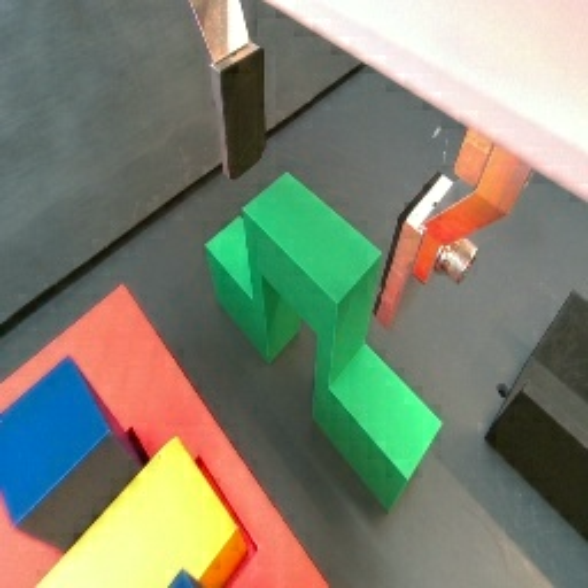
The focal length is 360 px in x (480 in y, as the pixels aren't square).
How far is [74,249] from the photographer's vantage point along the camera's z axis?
0.278m

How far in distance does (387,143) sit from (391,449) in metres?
0.260

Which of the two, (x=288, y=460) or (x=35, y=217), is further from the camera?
(x=35, y=217)

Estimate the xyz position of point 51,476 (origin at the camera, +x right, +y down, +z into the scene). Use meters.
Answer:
(-0.070, 0.040, 0.106)

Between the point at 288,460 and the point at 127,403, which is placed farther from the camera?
the point at 288,460

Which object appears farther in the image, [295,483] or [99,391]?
[295,483]

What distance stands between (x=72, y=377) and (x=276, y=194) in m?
0.106

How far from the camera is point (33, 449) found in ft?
0.360

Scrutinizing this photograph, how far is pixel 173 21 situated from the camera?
0.311 m

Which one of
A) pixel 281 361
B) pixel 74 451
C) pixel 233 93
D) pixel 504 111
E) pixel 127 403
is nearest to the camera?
pixel 504 111

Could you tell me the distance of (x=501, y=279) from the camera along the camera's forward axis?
0.277m

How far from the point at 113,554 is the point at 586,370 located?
266 mm

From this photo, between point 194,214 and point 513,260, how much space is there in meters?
0.267

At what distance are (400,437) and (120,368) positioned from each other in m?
0.144

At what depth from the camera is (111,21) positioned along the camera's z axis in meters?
0.287

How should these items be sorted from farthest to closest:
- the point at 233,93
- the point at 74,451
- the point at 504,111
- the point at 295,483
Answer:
the point at 295,483, the point at 233,93, the point at 74,451, the point at 504,111

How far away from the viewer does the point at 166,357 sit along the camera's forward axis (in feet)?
0.616

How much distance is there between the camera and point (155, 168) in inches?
12.11

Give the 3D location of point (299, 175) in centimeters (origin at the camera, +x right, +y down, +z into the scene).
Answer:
(1.2, -8.6, 34.0)

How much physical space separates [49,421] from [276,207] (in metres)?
0.111

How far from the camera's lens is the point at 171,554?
12.0cm

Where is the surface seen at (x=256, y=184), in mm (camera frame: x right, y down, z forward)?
(-29, -78, 335)

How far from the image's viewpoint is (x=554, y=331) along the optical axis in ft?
0.750
